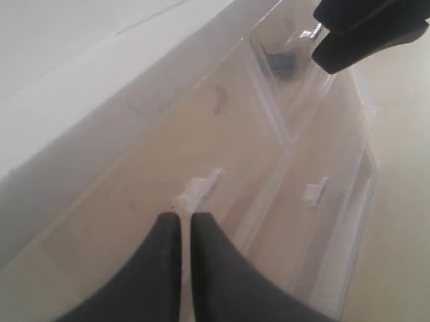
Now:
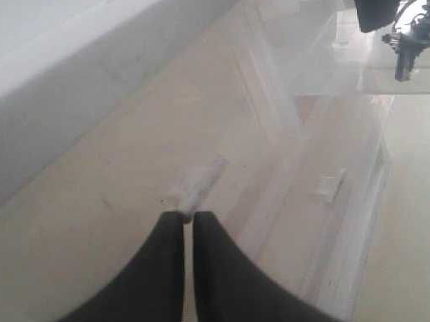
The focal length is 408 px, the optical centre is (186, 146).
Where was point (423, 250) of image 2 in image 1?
[404, 249]
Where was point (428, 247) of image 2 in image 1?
[409, 246]
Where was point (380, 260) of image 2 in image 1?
[366, 260]
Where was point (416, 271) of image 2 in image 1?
[398, 268]
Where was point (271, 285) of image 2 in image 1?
on the gripper
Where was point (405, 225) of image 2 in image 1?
[388, 228]
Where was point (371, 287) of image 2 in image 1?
[358, 283]
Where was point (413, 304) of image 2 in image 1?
[395, 296]
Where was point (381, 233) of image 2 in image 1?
[367, 235]
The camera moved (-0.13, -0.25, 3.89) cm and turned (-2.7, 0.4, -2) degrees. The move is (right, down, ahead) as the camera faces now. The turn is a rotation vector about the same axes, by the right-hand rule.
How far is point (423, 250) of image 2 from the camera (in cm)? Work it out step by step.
In image 1: (404, 249)
Lens distortion: small
With the camera's turn undone = (404, 249) rotated by (2.7, -0.4, 2) degrees = (395, 236)
Shift in x = 395 - 423 = -28 px
Pixels from centre = 395 - 186 = 209 px
Depth = (focal length × move right - pixels from centre × move ahead) / shift = (408 × (-0.13) - 209 × 3.89) / (-28) = (-53.04 - 813.01) / (-28) = -866.05 / (-28) = 30.9 cm
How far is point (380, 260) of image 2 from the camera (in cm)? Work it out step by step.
In image 1: (366, 260)
Lens distortion: small
With the camera's turn undone = (366, 260) rotated by (2.7, -0.4, 2) degrees = (357, 245)
Shift in x = 357 - 380 = -23 px
Pixels from centre = 357 - 186 = 171 px
Depth = (focal length × move right - pixels from centre × move ahead) / shift = (408 × (-0.13) - 171 × 3.89) / (-23) = (-53.04 - 665.19) / (-23) = -718.23 / (-23) = 31.2 cm
